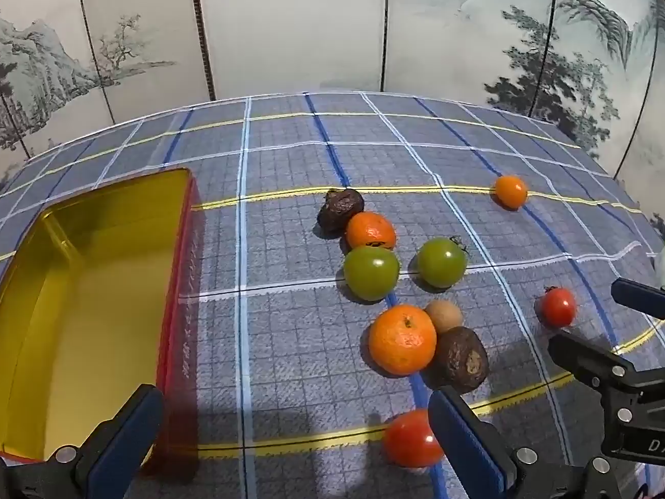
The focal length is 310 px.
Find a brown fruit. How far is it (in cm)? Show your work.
Location: (340, 204)
Edge pixels: (320, 227), (355, 190)
Size in pixels = sqrt((355 - 320)**2 + (227 - 190)**2) = 51 px
Real size ~ 4.0 cm
Depth = focal length * real size / size in pixels = 310 * 4.0 / 51 = 24.3 cm
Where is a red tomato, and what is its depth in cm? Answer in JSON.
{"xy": [409, 441], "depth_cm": 13.0}
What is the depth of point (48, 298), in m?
0.226
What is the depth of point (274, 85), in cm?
74.8
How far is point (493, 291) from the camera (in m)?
0.210
